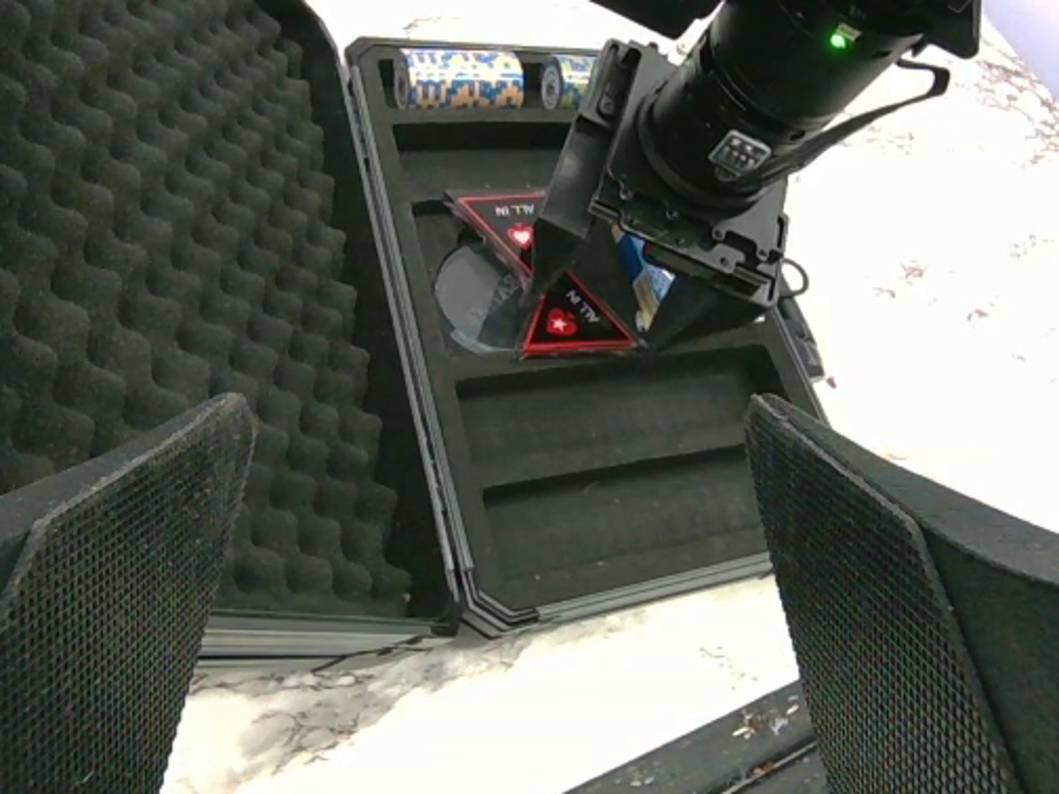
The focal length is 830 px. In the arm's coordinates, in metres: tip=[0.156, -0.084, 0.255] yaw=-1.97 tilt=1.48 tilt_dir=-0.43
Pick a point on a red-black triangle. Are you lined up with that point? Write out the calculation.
Red-black triangle: pixel (572, 324)
Going straight down, the gripper lands at: (380, 619)
Offset right in the image ≈ 0.082 m
Offset up in the image ≈ 0.153 m
Image right, in the arm's axes = (cos(yaw), sin(yaw)) = (cos(-1.97), sin(-1.97)) = (-0.389, -0.921)
Image up, in the arm's axes = (-sin(yaw), cos(yaw)) = (0.921, -0.389)
Move = offset right · image right + offset up · image up = 0.082 · (-0.389, -0.921) + 0.153 · (0.921, -0.389) = (0.109, -0.135) m
Target = tip + move = (0.156, -0.084) + (0.109, -0.135) = (0.265, -0.219) m
Distance to move = √(0.109² + (-0.135)²) = 0.174 m
Lined up (within 0.02 m)? 0.174 ≥ 0.02, so no
